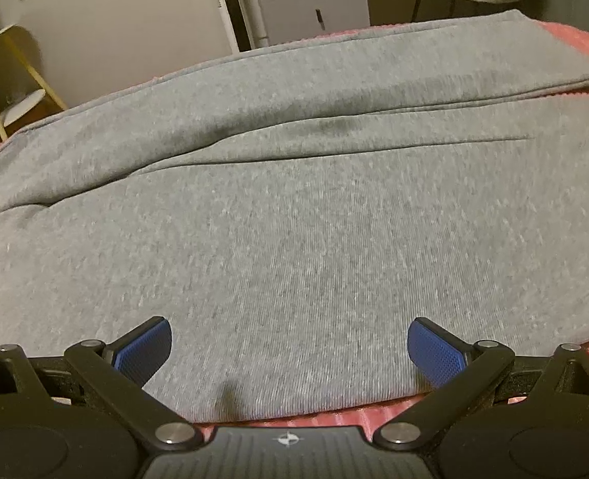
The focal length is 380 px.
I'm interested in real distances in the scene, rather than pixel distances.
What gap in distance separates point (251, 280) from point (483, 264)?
161 millimetres

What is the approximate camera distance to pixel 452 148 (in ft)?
1.055

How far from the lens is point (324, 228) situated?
0.939 feet

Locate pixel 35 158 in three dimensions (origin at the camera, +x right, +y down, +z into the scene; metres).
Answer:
(-0.355, -0.110, 0.433)

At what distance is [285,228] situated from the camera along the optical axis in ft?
0.967

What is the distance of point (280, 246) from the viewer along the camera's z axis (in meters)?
0.283

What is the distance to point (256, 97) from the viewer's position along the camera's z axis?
17.29 inches

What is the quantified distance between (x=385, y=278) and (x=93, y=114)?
48.8 cm

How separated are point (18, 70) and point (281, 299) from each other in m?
2.134

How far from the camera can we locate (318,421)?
19.5 cm

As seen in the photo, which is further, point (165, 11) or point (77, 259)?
point (165, 11)

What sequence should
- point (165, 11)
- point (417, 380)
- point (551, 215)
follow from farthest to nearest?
point (165, 11)
point (551, 215)
point (417, 380)

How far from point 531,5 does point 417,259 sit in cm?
170.7

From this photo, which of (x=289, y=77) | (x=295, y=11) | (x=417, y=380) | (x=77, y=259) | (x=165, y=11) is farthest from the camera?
(x=165, y=11)

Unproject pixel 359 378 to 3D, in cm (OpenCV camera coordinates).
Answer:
(3.6, 7.7, 20.4)

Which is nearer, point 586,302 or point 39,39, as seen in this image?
point 586,302

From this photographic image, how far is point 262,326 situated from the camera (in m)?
0.245

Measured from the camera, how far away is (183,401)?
0.214 meters

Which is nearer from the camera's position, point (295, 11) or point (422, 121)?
point (422, 121)

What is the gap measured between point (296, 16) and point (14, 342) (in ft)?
4.622

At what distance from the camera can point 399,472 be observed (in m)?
0.049

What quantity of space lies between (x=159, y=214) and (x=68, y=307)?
11.7 centimetres

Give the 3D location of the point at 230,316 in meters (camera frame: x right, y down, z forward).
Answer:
(-0.043, 0.052, 0.256)
